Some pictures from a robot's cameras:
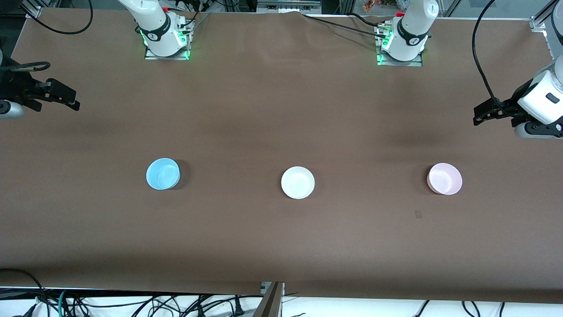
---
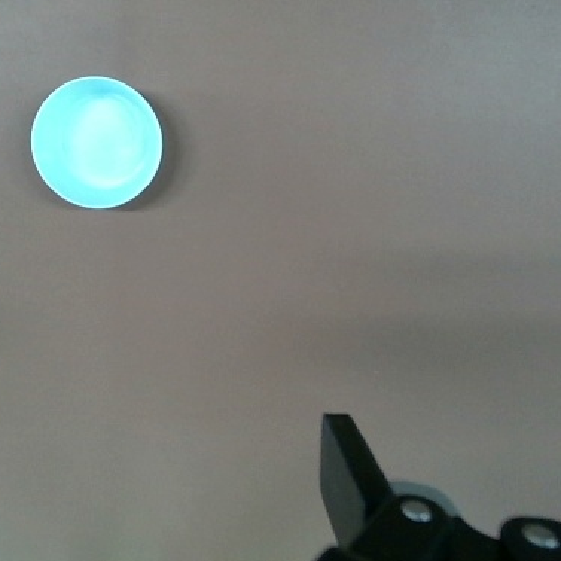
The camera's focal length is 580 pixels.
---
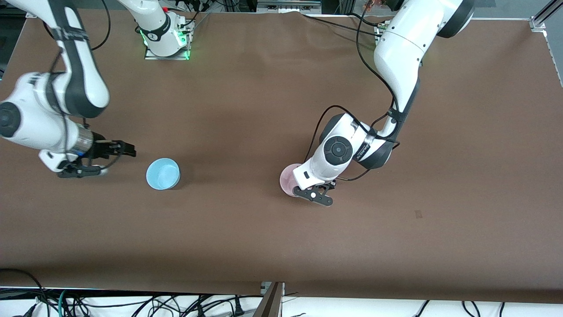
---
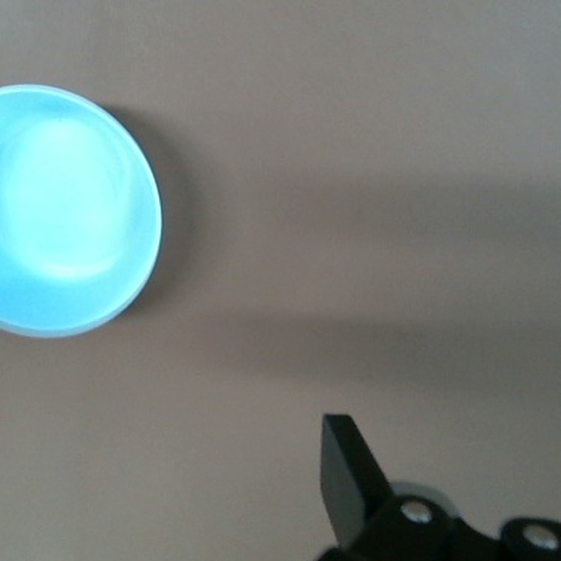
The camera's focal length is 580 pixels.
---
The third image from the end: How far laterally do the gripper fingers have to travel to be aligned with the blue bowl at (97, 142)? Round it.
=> Left by 0.08m.
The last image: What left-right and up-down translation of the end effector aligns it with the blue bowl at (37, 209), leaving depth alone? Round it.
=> Left by 0.07m, up by 0.05m.
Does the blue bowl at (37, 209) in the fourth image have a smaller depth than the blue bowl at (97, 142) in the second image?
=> Yes.
